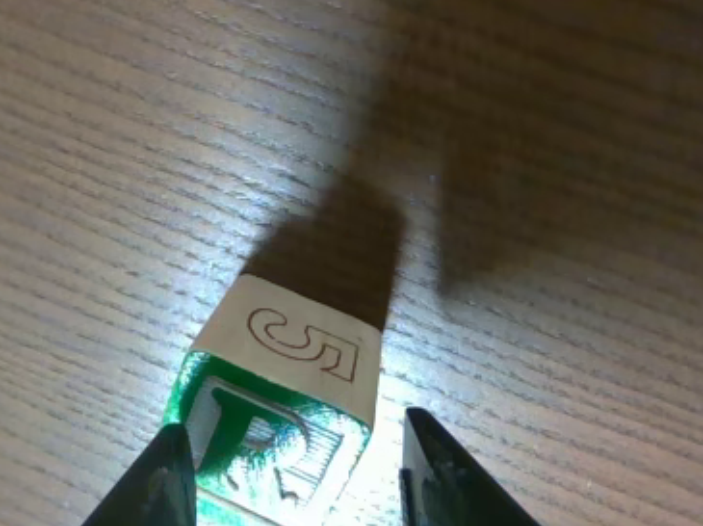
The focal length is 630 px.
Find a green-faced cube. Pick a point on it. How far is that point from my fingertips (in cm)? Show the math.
Where the fingertips would meet: pixel (279, 471), depth: about 9.5 cm
Green-faced cube: pixel (272, 401), depth: about 9.3 cm
Ahead = object depth - fingertip depth = 9.3 - 9.5 = -0.2 cm
Right of the fingertips: about -0.1 cm
Down from the fingertips: about -1.1 cm
Distance = sqrt(ahead^2 + right^2 + down^2) = sqrt((-0.2)^2 + (-0.1)^2 + (-1.1)^2) = 1.1 cm
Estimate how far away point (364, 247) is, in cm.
11.4
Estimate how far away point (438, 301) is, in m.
0.114
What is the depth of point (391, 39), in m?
0.102
